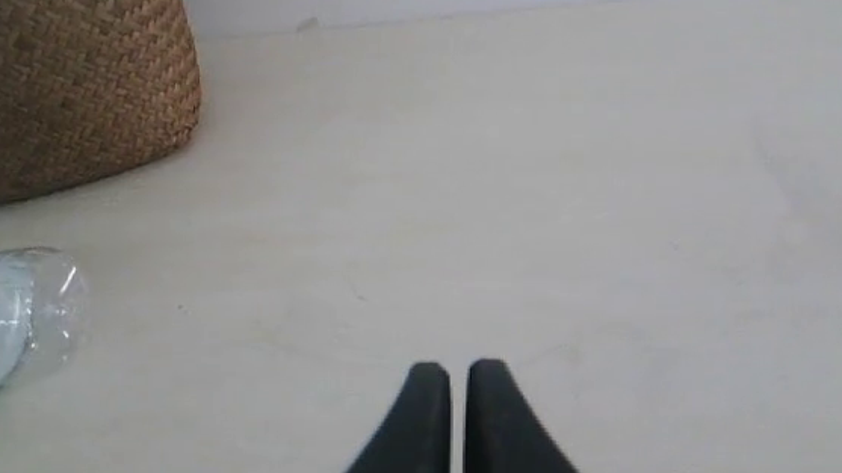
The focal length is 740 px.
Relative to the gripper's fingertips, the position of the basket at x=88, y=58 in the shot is higher.
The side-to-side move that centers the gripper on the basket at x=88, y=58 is 8.6 inches left.
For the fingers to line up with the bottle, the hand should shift 9.3 inches left.
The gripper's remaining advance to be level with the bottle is 11.1 inches.
